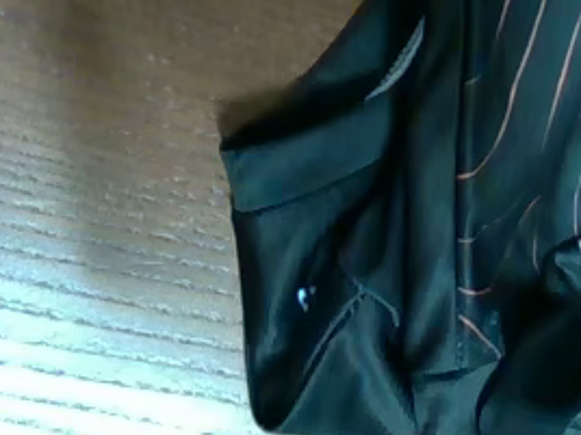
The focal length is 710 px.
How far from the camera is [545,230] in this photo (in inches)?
7.49

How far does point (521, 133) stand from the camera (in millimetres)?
181

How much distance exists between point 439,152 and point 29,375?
0.117 meters

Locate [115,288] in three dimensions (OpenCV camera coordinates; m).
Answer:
(-0.043, 0.018, 0.181)

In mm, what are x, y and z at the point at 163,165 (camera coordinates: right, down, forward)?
(-31, -13, 179)

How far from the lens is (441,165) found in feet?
0.576

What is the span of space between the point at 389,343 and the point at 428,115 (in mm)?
59

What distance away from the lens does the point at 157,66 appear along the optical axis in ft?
0.576

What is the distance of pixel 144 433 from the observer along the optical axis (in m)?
0.189

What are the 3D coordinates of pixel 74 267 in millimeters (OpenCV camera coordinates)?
(-53, 13, 179)

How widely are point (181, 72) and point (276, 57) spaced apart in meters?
0.024

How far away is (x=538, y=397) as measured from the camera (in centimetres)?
18.5

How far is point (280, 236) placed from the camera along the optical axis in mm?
180

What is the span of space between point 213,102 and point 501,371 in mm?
105

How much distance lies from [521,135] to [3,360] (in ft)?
0.469

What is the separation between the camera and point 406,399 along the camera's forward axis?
184 mm

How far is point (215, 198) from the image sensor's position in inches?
7.21

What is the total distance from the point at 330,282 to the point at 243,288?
0.076 ft
